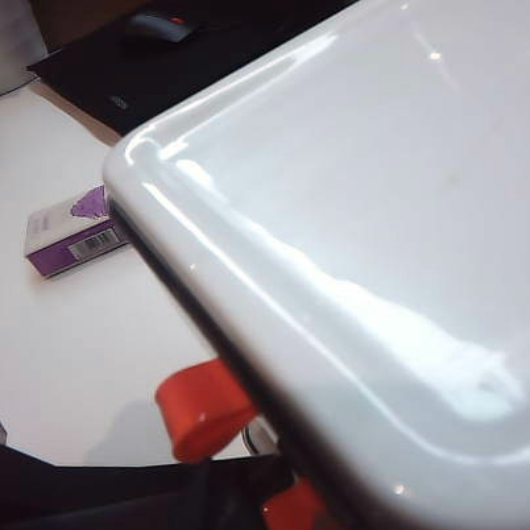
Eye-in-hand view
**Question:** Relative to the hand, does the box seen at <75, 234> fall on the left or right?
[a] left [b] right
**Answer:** a

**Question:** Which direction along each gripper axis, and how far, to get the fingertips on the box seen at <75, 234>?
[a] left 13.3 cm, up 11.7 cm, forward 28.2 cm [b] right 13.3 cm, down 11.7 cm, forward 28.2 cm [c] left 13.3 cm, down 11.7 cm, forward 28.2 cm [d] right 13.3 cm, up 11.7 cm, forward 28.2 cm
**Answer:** c

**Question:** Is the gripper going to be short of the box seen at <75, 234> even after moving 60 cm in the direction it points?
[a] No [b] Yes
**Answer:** a

